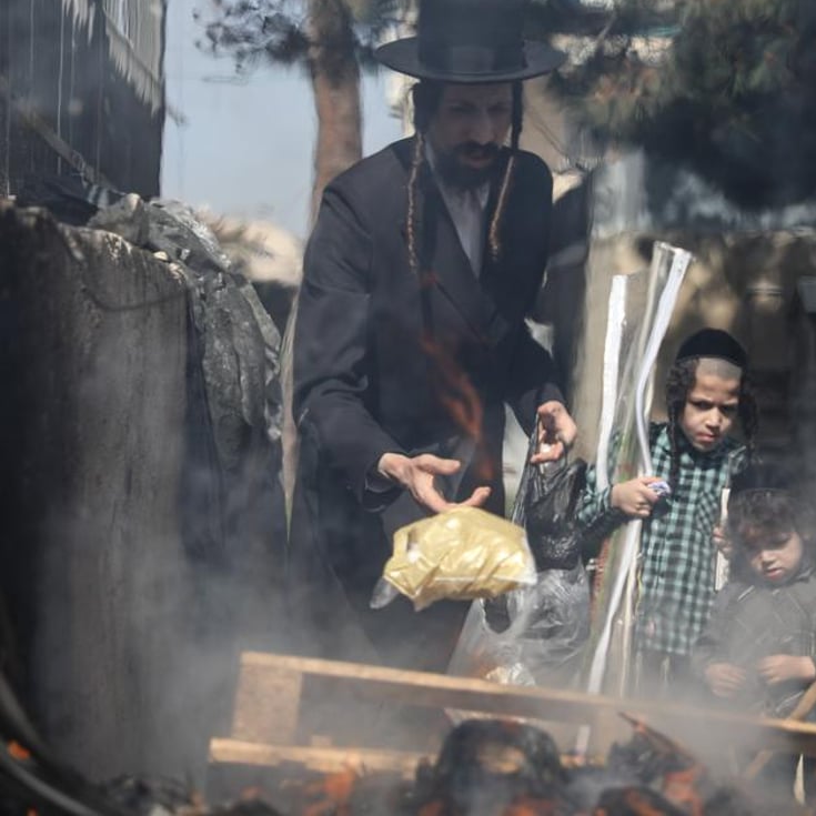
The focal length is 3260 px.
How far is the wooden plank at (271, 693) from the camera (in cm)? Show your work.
Edge pixels: (274, 654), (261, 743)
Real size ≈ 19.2 cm
Size in the image = √((274 − 261)² + (743 − 654)²) = 90 px
Distance from the camera = focal length × real size / size in the image = 3260 × 19.2 / 90 = 695.5 cm
